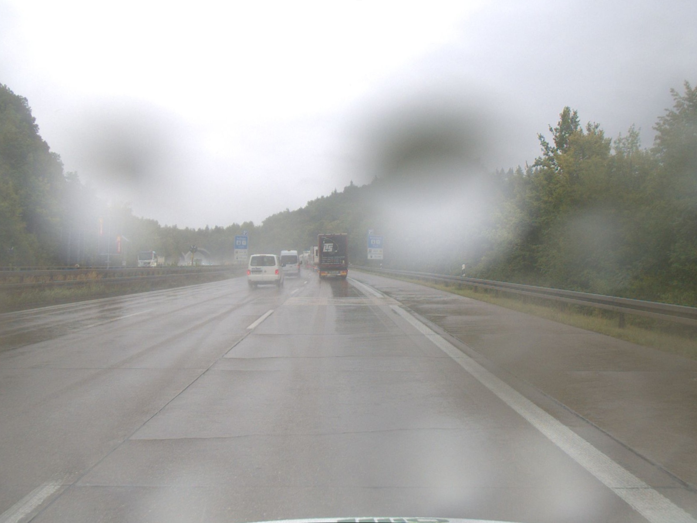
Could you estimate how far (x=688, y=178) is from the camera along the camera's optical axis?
64.8ft

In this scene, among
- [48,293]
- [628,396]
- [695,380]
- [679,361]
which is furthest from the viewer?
[48,293]

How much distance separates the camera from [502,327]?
1617 centimetres

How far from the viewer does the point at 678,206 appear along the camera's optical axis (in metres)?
21.6

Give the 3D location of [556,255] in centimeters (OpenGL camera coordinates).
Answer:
(963, 28, -3249)

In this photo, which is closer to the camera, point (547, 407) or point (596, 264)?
point (547, 407)

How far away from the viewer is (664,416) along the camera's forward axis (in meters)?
7.07

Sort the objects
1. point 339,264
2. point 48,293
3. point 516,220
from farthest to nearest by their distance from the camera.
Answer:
point 339,264, point 516,220, point 48,293

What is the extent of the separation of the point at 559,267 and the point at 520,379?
2209 cm

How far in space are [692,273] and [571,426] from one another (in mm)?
15408

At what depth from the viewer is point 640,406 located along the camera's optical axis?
7.60 m

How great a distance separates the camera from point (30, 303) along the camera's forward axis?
79.4 feet

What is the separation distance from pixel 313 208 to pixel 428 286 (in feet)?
73.4

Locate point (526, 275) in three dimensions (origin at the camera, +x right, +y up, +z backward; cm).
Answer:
(973, -71, -3825)

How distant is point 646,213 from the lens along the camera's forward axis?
83.3ft

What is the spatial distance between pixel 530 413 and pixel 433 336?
24.6 ft

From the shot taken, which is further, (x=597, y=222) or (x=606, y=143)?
(x=606, y=143)

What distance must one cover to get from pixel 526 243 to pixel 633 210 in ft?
46.1

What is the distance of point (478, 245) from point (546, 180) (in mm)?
13458

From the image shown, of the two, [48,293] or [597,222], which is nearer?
[48,293]

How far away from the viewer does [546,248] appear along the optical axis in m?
36.0

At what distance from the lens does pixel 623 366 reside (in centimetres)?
1044

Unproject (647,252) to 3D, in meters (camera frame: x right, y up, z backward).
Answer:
(11.89, 0.34, -27.79)
